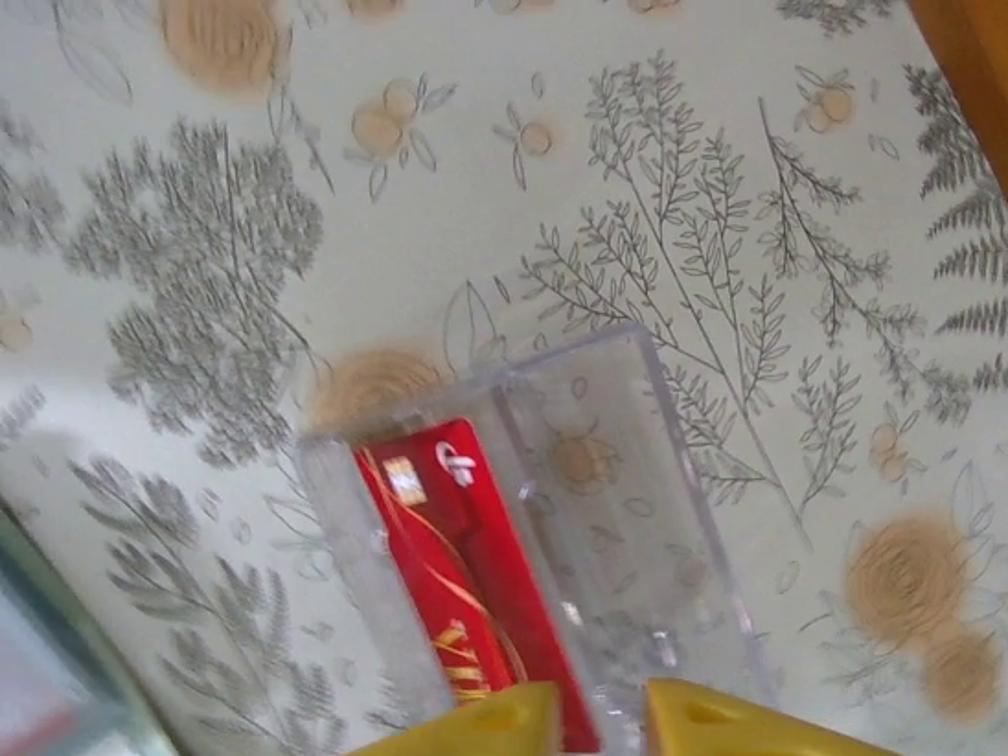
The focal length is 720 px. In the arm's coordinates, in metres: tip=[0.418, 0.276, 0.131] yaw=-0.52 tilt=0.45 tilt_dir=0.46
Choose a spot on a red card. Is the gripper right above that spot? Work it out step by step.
Red card: at (455, 547)
Going straight down, the gripper lands at: (516, 581)
Error right in the picture ≈ -0.012 m
Error up in the picture ≈ 0.007 m
Picture right, in the arm's axes = (cos(yaw), sin(yaw)) = (cos(-0.52), sin(-0.52)) = (0.868, -0.497)
Picture up, in the arm's axes = (-sin(yaw), cos(yaw)) = (0.497, 0.868)
Move = error right × picture right + error up × picture up = -0.012 × (0.868, -0.497) + 0.007 × (0.497, 0.868) = (-0.007, 0.012) m
New position = tip + move = (0.418, 0.276) + (-0.007, 0.012) = (0.411, 0.288) m
Distance to move = √((-0.007)² + 0.012²) = 0.014 m
Lined up (within 0.02 m)? 0.014 < 0.02, so yes
